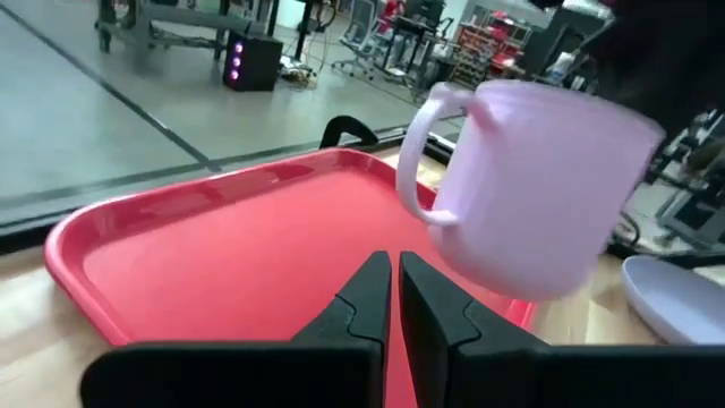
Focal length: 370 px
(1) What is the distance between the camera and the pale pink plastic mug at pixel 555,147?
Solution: approx. 150mm
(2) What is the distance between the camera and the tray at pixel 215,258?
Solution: approx. 336mm
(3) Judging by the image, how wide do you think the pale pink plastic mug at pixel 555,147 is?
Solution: approx. 102mm
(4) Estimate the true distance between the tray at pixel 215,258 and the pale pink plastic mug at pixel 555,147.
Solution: approx. 293mm
